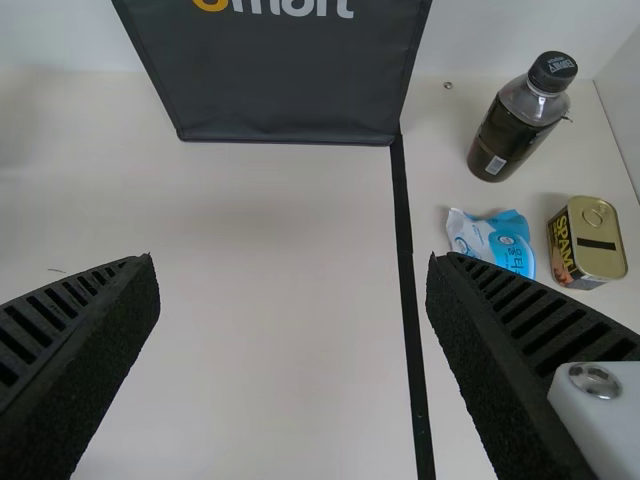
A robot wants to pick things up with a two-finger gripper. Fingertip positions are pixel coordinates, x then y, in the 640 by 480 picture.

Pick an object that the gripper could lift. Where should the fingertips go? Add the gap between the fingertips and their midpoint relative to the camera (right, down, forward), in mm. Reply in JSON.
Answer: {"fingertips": [[498, 72], [576, 113]], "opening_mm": 86, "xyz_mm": [220, -150, 396]}

